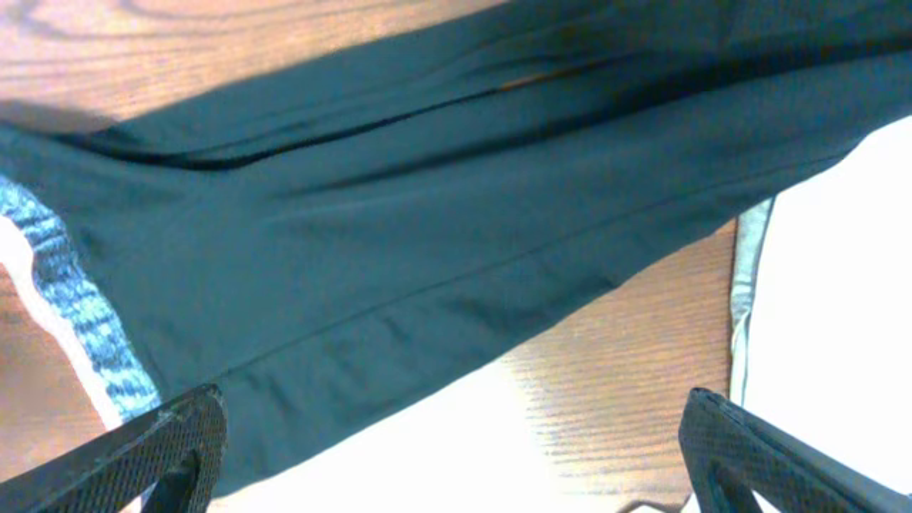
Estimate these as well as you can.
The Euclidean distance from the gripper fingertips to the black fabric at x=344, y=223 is 0.256 m.
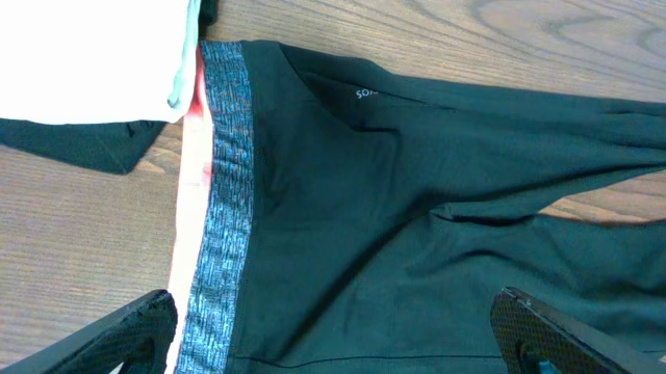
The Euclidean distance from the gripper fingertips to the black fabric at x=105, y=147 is 0.269 m.
